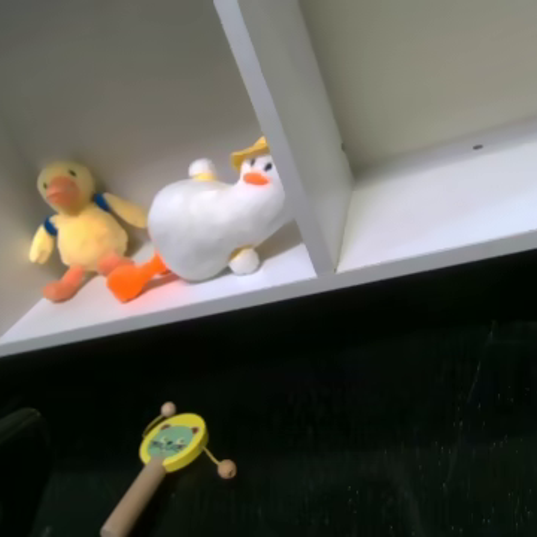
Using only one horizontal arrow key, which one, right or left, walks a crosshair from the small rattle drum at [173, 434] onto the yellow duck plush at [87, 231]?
Left.
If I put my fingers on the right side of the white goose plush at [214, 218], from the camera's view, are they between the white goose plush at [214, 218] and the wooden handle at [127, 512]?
No.
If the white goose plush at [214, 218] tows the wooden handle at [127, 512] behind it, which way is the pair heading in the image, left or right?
Right.
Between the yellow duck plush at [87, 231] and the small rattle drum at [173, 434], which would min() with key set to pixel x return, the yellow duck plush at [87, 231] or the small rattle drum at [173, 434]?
The yellow duck plush.
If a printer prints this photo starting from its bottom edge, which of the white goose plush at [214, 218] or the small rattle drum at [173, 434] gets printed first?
The small rattle drum.
